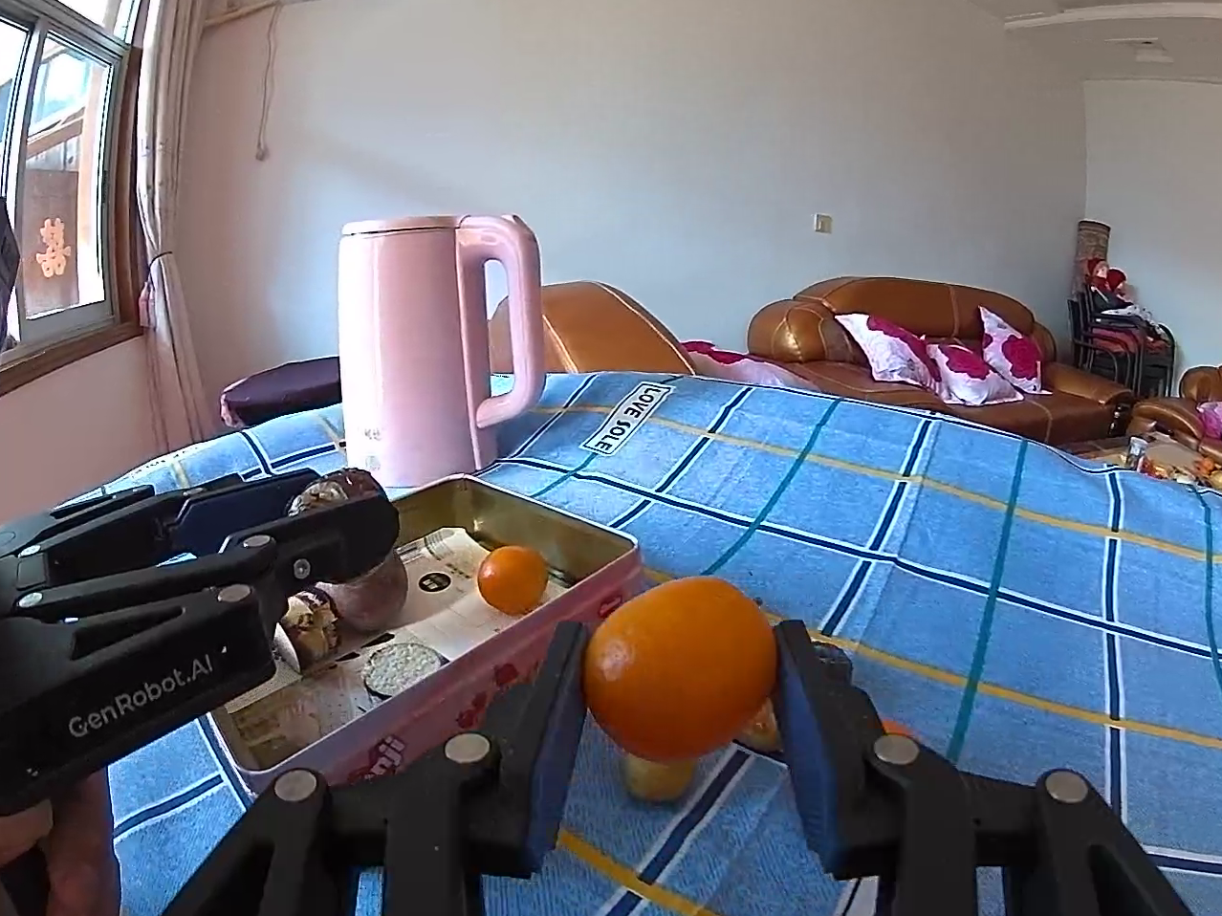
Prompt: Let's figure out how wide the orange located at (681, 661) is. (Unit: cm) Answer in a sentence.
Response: The real-world width of the orange located at (681, 661) is close to 4 centimeters.

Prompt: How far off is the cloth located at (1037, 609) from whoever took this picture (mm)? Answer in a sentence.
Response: The z-distance from the camera to the cloth located at (1037, 609) is 279 millimeters.

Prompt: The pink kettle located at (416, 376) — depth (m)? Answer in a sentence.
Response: The pink kettle located at (416, 376) lies at roughly 0.42 meters from the camera.

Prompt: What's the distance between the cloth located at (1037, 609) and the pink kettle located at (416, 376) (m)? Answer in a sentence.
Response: The actual distance between the cloth located at (1037, 609) and the pink kettle located at (416, 376) is close to 0.46 meters.

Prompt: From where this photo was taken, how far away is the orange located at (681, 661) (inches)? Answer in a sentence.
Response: Relative to the camera, the orange located at (681, 661) sits at a depth of 4 inches.

